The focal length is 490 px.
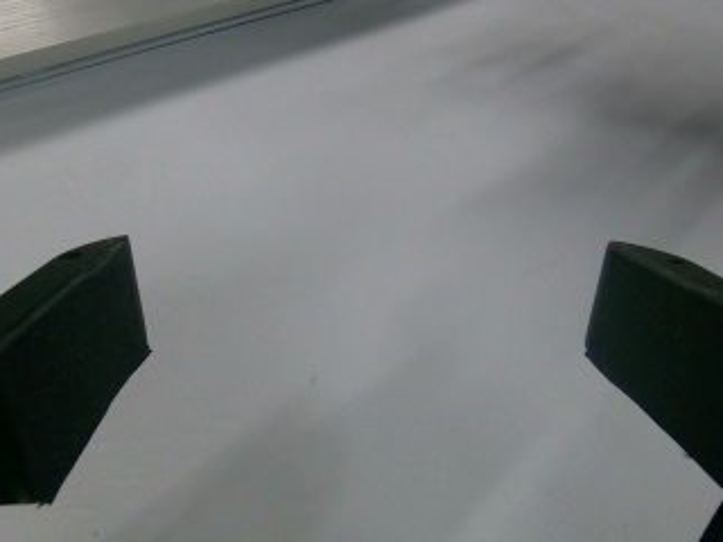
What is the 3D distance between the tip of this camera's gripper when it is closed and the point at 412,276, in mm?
72

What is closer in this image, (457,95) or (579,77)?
(457,95)

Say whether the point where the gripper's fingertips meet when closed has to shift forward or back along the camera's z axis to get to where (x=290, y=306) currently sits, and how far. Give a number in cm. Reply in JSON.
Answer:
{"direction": "forward", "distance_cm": 5.3}

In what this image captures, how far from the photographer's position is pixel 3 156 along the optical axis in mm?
191

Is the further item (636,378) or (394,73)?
(394,73)

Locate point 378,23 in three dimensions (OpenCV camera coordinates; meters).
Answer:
(0.010, -0.155, 0.307)

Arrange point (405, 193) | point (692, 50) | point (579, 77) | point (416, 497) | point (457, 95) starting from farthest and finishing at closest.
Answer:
point (692, 50) → point (579, 77) → point (457, 95) → point (405, 193) → point (416, 497)

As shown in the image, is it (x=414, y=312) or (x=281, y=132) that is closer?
(x=414, y=312)

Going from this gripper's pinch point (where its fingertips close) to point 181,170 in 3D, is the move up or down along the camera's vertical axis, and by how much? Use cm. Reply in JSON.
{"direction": "up", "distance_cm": 4.4}

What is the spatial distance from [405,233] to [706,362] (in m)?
0.127

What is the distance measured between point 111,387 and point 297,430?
6.7cm

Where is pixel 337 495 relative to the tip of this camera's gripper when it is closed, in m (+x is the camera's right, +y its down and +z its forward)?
(-0.010, 0.058, 0.018)

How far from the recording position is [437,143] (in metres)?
0.236

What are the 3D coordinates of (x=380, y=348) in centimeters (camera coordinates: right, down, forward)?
(0.6, 2.5, 16.0)

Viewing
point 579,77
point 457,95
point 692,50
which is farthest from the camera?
point 692,50

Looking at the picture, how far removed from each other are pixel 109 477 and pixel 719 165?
30.0 centimetres

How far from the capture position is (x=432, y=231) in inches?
7.81

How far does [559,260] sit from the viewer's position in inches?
7.79

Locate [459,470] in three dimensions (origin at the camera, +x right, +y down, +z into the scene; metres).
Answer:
(0.027, 0.056, 0.139)

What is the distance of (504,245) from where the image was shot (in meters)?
0.199

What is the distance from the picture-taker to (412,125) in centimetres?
24.4

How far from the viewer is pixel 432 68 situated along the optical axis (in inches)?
11.07

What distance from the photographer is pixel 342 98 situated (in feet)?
0.819

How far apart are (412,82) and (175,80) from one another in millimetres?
125

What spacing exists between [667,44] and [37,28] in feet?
1.258

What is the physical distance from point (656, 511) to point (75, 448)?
0.485ft

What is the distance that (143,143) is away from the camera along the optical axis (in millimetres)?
208
